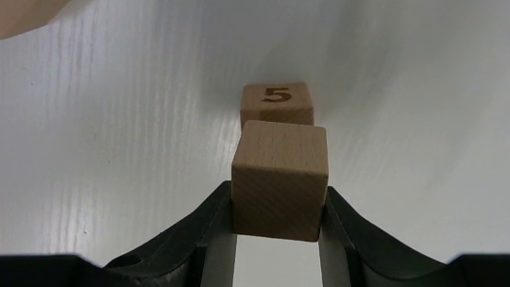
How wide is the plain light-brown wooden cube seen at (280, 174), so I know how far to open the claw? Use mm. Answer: around 31 mm
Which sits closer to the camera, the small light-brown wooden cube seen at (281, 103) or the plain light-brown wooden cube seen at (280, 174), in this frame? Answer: the plain light-brown wooden cube
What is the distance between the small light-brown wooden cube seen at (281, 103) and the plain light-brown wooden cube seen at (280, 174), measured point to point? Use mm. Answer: around 42 mm
